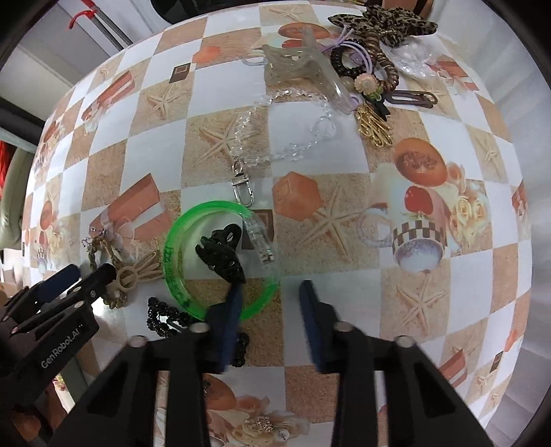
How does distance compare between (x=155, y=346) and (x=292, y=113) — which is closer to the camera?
(x=155, y=346)

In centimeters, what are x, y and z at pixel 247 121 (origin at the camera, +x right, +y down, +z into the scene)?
(-1.7, -8.4, 14.0)

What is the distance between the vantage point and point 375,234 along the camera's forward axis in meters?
0.126

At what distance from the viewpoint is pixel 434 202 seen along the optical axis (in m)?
0.122

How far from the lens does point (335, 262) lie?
127 mm

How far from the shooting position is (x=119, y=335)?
5.47 inches

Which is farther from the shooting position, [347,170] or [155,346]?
[347,170]

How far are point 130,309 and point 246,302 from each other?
103mm

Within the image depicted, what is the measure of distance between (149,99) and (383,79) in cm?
21.9

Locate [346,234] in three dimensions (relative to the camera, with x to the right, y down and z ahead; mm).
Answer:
(48, 0, 128)

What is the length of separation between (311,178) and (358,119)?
62 millimetres

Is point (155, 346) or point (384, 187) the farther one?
point (384, 187)

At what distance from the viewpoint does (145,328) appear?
13.7 centimetres

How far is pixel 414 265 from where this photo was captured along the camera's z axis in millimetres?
121

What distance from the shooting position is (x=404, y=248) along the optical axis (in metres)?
0.123

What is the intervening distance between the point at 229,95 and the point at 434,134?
0.177m

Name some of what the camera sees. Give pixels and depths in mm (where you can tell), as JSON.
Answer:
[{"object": "crystal chain", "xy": [241, 186]}, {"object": "black beaded barrette", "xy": [162, 316], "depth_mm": 131}, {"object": "green bangle", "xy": [176, 275]}, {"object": "clear clip", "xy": [326, 77]}]

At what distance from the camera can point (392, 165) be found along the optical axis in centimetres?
12.7
